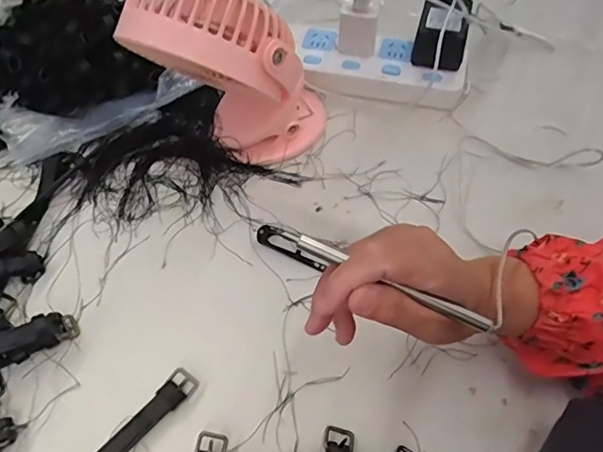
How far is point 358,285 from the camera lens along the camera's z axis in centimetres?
28.0

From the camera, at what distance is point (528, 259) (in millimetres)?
362

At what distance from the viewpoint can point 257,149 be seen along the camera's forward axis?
0.484m

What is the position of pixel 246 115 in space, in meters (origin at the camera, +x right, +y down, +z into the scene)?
(-0.050, -0.101, 0.471)

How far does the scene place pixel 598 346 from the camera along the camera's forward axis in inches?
13.27

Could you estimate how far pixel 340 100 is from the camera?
520mm

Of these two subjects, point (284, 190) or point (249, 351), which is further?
point (284, 190)

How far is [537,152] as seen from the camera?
0.541 meters

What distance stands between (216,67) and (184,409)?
255 mm

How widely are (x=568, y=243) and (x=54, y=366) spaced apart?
15.97 inches

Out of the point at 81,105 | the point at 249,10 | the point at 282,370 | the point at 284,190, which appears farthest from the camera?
the point at 81,105

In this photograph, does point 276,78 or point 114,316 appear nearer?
point 276,78

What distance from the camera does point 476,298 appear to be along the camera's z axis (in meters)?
0.300

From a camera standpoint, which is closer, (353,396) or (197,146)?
(353,396)

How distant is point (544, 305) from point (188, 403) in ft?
0.873

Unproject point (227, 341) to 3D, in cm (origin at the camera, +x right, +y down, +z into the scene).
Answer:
(-6.1, 9.5, 42.2)

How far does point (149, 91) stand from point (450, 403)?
0.409 meters

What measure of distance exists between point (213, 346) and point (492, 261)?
22.7cm

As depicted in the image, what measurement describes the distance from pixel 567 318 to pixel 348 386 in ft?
0.534

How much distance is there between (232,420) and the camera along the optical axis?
0.388 metres

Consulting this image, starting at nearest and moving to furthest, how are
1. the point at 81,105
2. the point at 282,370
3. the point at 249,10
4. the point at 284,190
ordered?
the point at 249,10 → the point at 282,370 → the point at 284,190 → the point at 81,105

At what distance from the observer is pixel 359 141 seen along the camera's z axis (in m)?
0.511

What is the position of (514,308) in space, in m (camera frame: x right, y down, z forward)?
(0.141, 0.055, 0.339)
